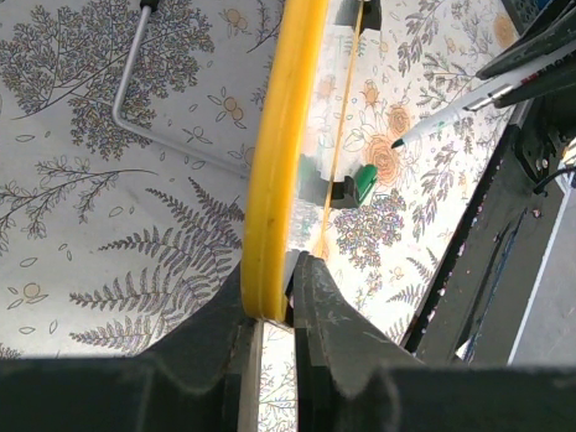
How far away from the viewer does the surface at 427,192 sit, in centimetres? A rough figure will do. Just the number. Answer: 47
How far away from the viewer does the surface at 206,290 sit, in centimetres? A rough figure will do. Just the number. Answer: 33
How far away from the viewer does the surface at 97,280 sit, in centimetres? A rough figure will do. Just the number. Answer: 29
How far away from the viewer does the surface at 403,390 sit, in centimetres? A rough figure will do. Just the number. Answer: 3
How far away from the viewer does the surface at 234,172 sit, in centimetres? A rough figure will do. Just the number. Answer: 34
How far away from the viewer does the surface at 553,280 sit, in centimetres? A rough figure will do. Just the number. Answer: 59
